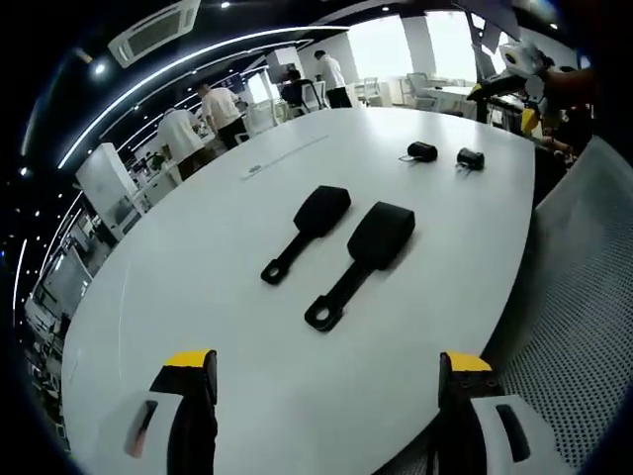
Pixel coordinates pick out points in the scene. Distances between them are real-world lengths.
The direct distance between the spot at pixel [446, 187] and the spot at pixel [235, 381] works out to 37.7 centimeters.
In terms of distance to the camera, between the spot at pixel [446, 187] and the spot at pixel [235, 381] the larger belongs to the spot at pixel [446, 187].
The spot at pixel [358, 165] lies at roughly 38.0 centimeters from the camera.
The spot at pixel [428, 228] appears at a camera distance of 23.4 centimeters.
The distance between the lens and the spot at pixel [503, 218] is 20.9 centimeters.
